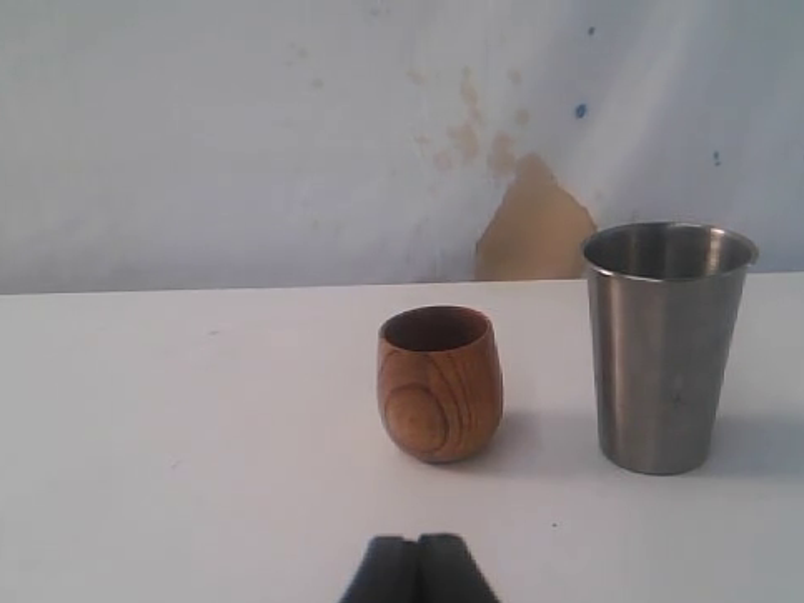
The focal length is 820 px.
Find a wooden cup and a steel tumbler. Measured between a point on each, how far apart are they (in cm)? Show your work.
Wooden cup: pixel (438, 383), depth ~ 42.9 cm
Steel tumbler: pixel (670, 350), depth ~ 39.7 cm
Difference across the image ~ 11.1 cm
Depth difference = 42.9 - 39.7 = 3.2 cm
Total distance = sqrt(difference across the image**2 + depth difference**2) = sqrt(11.1**2 + 3.2**2) = 11.6 cm
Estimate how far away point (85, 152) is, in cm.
74.6
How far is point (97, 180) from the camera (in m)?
0.758
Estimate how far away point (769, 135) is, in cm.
67.2
